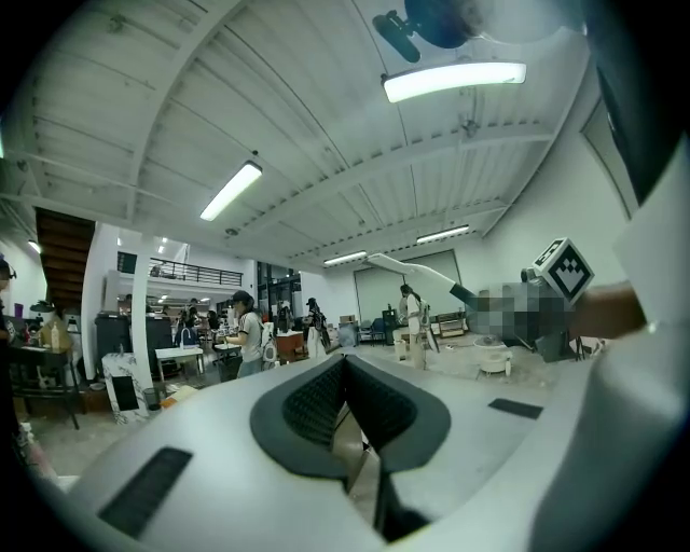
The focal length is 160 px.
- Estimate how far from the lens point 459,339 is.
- Approximately 361 cm.
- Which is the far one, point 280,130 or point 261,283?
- Point 261,283.
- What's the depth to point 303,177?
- Approximately 185 cm.
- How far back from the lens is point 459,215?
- Approximately 286 cm.
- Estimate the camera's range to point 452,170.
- Approximately 185 cm.
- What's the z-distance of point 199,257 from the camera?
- Approximately 549 cm.
